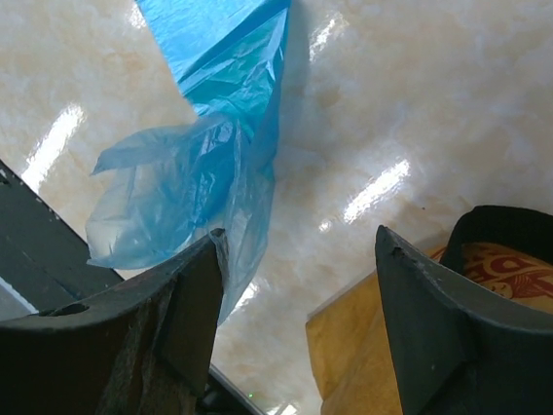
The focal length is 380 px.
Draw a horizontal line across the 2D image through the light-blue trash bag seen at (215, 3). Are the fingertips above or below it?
Below

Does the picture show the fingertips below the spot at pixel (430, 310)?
No

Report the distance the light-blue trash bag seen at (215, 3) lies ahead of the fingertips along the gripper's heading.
0.199 metres

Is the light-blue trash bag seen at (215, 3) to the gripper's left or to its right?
Left

